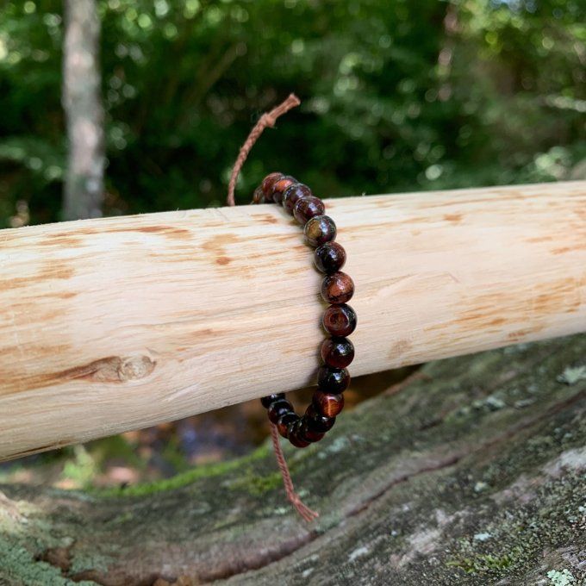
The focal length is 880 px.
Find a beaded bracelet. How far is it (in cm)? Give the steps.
Position in the image: (330, 321)
Edges: (307, 186), (322, 437)
Size in pixels = √((322 - 307)² + (437 - 186)²) = 251 px
Actual size ≈ 6.1 cm
Distance from the camera = focal length × actual size / size in pixels = 880 × 6.1 / 251 = 21.4 cm
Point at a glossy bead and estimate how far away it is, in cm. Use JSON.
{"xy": [339, 320], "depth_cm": 20.6}
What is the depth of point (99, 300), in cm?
19.0
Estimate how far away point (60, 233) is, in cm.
19.8
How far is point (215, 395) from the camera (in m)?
0.21
